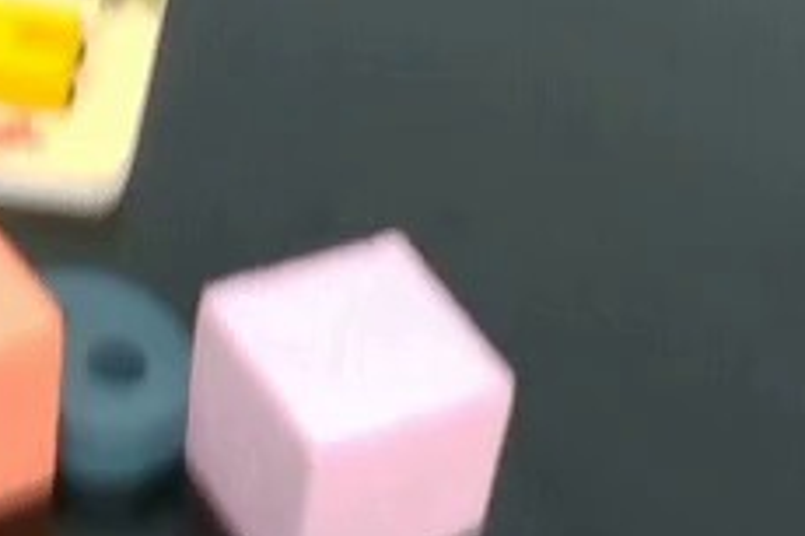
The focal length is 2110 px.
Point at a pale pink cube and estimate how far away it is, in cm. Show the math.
Position in the image: (351, 415)
Opposite edges: (195, 473), (503, 358)
Span in pixels = √((503 - 195)² + (473 - 358)²) = 329 px
Physical span ≈ 5.1 cm
Depth = focal length × physical span / span in pixels = 2110 × 5.1 / 329 = 32.7 cm
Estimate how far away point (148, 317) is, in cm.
34.0
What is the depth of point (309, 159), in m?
0.395
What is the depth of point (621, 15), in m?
0.449
